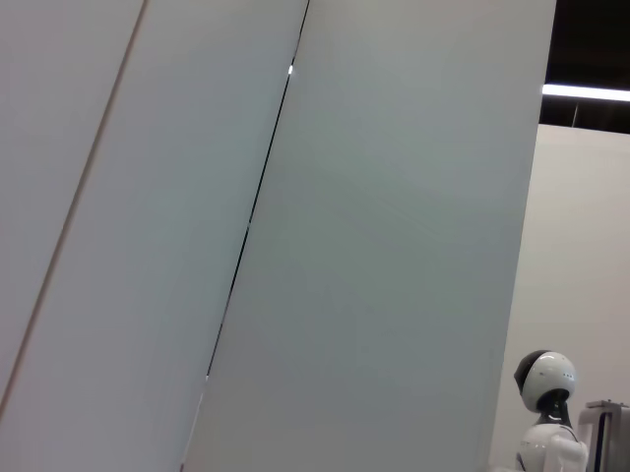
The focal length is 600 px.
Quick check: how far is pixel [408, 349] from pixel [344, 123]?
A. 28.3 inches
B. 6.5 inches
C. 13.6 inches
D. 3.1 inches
C
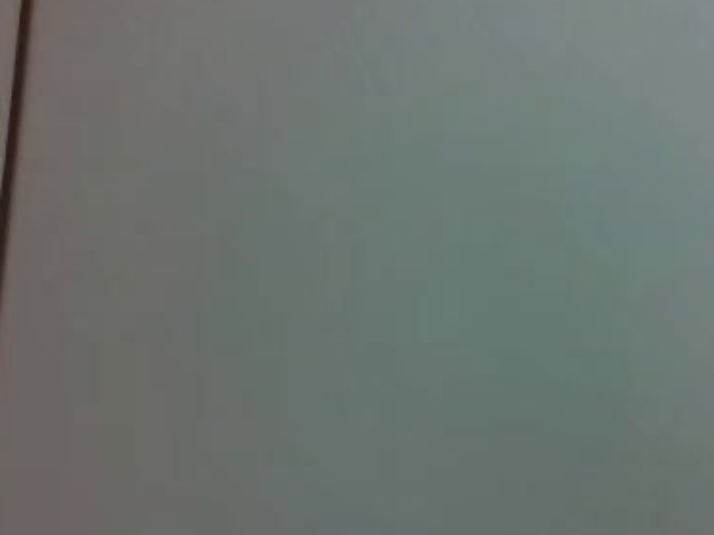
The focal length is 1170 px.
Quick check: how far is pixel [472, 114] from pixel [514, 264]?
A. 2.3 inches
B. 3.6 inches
A
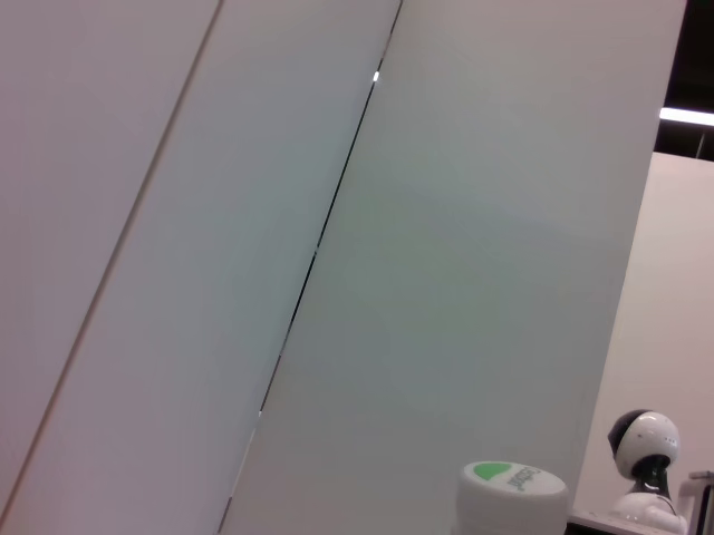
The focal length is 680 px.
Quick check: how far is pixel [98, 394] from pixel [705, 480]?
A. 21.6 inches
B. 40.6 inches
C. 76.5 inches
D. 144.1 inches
C
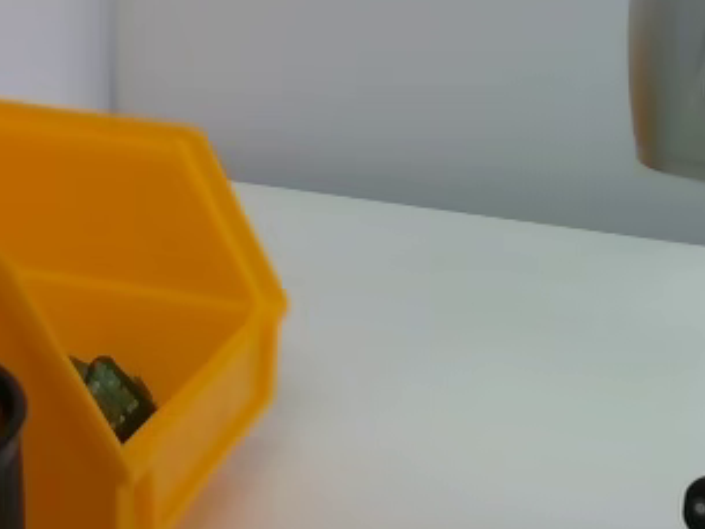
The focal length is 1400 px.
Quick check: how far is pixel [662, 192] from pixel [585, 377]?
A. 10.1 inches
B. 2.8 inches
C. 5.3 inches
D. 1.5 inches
A
